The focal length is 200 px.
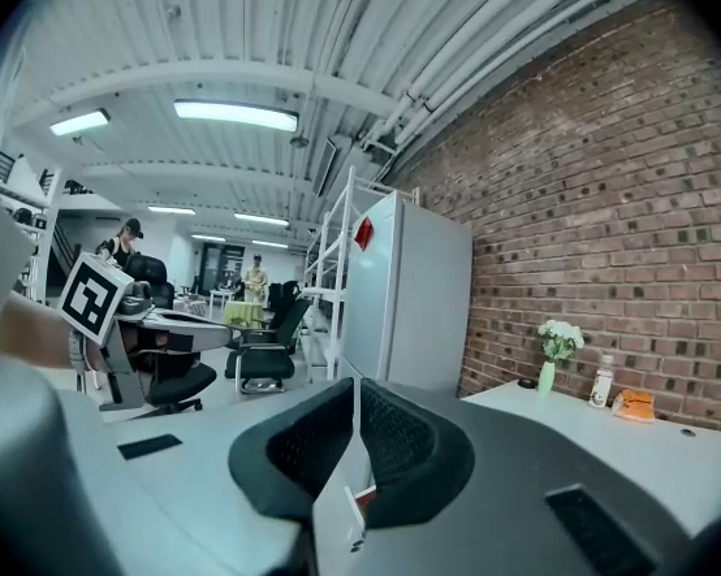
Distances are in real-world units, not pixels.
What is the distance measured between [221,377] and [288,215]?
3660mm

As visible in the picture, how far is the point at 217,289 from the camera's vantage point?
13.467ft

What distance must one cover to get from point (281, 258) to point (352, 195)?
11.342ft

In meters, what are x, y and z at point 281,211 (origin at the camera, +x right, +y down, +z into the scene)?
(-1.822, -1.782, 4.185)

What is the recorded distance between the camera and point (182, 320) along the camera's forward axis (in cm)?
21.0

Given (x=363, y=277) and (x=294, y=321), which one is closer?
(x=363, y=277)

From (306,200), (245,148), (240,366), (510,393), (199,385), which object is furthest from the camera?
(306,200)

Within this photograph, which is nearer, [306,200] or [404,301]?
[404,301]

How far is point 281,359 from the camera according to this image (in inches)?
58.70

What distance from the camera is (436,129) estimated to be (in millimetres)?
1389

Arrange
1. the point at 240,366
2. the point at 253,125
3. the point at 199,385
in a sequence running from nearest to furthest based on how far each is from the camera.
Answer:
the point at 199,385 < the point at 240,366 < the point at 253,125

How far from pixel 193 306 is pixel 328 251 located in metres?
2.34

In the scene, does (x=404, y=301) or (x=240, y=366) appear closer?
(x=404, y=301)

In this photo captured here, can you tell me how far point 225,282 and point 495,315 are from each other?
4984 millimetres

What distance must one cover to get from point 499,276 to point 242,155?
11.212 feet

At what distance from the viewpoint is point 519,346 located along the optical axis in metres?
0.75

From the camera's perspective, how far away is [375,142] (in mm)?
1642

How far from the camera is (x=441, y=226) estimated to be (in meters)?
0.92

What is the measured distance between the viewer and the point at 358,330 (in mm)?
993

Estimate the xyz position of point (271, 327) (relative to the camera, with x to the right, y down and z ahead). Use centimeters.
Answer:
(-84.7, 37.4, 175.1)

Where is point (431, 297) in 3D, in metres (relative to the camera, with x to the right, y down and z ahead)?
(0.330, 0.043, 0.883)

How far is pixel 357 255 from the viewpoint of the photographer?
1114 mm

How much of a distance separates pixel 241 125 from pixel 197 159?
1282 mm
